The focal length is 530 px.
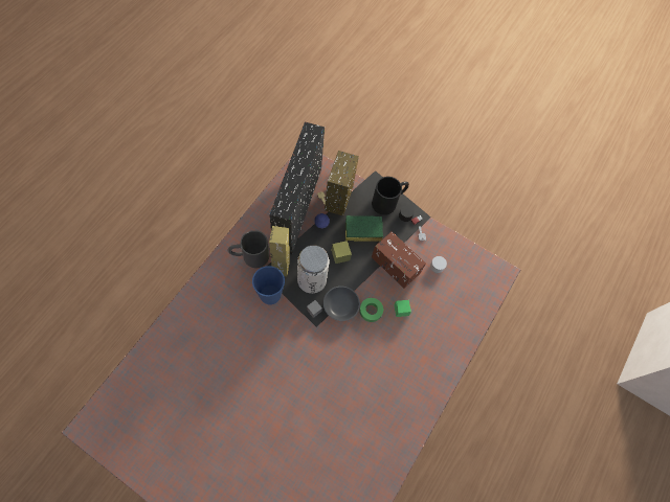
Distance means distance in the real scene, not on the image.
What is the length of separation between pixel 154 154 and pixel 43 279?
0.681 metres

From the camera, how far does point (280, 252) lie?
1272 mm

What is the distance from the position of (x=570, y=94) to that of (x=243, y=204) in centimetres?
161.3

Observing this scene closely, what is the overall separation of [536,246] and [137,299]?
159.7cm

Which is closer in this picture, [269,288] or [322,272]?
[322,272]

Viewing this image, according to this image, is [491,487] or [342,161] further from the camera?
[491,487]

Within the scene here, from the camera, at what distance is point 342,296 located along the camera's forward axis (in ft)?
4.586

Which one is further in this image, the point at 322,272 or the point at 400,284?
the point at 400,284

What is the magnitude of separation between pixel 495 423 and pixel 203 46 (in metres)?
2.081

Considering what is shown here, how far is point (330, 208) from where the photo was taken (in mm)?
1483

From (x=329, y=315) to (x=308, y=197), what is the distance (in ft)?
1.076

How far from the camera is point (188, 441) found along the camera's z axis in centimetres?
123.3

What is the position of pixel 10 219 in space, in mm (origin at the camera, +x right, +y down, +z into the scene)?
(-1307, -129, 2082)

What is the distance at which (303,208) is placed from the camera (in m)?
1.400

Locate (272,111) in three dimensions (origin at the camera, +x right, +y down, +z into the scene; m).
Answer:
(-0.282, -0.631, 2.380)

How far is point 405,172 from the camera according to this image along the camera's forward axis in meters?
2.294

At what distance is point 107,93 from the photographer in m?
2.362

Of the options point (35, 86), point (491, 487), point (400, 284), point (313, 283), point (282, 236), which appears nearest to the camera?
point (282, 236)

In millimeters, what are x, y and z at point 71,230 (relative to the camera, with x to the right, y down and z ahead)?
(-1056, -82, 2079)

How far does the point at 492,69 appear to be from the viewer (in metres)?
2.561

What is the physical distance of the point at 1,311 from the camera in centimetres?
192.9

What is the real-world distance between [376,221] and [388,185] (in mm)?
110

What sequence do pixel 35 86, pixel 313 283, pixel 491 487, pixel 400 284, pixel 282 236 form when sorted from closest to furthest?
pixel 282 236 < pixel 313 283 < pixel 400 284 < pixel 491 487 < pixel 35 86
